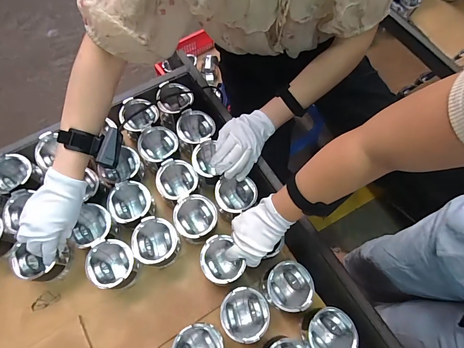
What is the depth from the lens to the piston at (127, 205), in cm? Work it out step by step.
Opposite edges: (106, 204), (153, 204)
True size across the line of sight ≈ 9.3 cm
Size in the image = 153 - 106 = 47 px
Focal length ≈ 300 px
Depth = focal length * true size / size in the image = 300 * 9.3 / 47 = 59.4 cm
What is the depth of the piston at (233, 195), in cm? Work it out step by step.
Opposite edges: (214, 194), (257, 194)
True size across the line of sight ≈ 8.9 cm
Size in the image = 257 - 214 = 43 px
Depth = focal length * true size / size in the image = 300 * 8.9 / 43 = 62.1 cm
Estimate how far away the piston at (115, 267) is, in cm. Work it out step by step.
Opposite edges: (84, 264), (138, 263)
True size across the line of sight ≈ 10.0 cm
Size in the image = sqrt((138 - 84)^2 + (264 - 263)^2) = 54 px
Depth = focal length * true size / size in the image = 300 * 10.0 / 54 = 55.6 cm
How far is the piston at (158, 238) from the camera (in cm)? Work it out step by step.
Opposite edges: (154, 216), (154, 266)
True size across the line of sight ≈ 9.6 cm
Size in the image = 266 - 216 = 50 px
Depth = focal length * true size / size in the image = 300 * 9.6 / 50 = 57.6 cm
